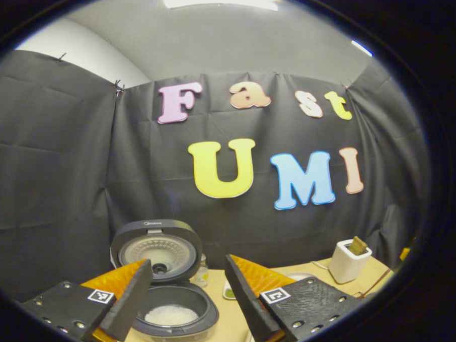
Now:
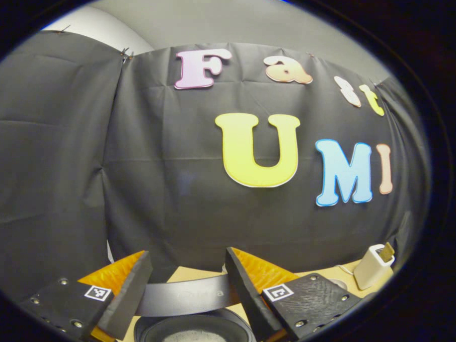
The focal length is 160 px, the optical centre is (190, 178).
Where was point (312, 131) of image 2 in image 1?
[269, 148]
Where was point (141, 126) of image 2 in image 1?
[134, 155]
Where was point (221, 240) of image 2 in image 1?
[199, 240]
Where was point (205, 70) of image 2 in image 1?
[181, 105]
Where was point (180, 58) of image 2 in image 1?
[161, 94]
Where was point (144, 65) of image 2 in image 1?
[133, 100]
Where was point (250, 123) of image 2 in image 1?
[214, 149]
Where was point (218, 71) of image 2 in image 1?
[191, 105]
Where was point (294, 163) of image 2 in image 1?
[250, 178]
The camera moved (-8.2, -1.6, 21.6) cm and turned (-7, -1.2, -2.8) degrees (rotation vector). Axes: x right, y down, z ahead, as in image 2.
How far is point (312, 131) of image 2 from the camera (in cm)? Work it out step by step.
Same point in image 1: (269, 148)
Lens distortion: too large to triangulate
Depth by eye ≈ 50.2 cm
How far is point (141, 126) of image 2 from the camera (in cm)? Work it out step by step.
Same point in image 1: (134, 155)
Lens distortion: too large to triangulate
Depth by eye ≈ 67.3 cm
